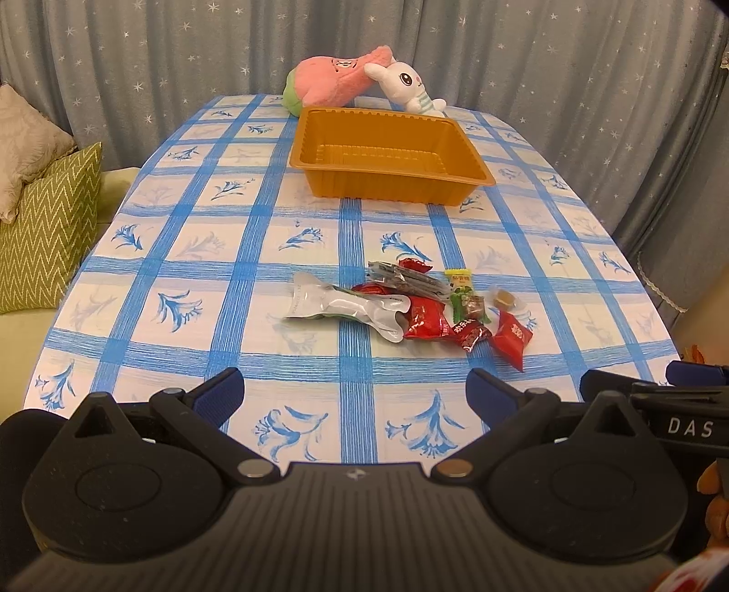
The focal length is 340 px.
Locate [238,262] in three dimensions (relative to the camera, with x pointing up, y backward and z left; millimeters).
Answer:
(29, -357, 129)

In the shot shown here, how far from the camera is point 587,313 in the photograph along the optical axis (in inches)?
13.76

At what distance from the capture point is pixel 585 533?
35 mm

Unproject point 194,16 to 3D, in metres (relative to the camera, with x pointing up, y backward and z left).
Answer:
(0.711, -0.597, 0.422)

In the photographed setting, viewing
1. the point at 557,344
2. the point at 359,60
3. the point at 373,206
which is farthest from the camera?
the point at 359,60

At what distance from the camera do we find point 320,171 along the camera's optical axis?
0.40m

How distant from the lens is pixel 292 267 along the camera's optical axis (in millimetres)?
359

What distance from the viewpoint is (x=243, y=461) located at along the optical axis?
0.201ft

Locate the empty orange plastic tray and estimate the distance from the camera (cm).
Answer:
(391, 153), 54.8 cm

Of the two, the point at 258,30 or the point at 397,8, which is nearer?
the point at 397,8

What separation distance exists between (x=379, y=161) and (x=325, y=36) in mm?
545

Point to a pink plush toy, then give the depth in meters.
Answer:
(327,79), 0.571 meters

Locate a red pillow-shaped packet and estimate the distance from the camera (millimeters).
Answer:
[426, 321], 285 millimeters

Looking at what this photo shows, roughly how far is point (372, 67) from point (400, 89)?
0.228ft

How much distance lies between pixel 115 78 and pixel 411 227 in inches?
39.37

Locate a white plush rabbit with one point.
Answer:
(405, 85)

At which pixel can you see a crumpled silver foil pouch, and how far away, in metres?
(346,310), 0.302 metres

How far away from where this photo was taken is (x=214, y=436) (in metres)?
0.07

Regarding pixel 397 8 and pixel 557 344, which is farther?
pixel 397 8

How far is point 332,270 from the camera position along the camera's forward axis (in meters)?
0.36

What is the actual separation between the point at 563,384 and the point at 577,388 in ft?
0.06

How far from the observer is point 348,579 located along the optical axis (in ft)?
0.11
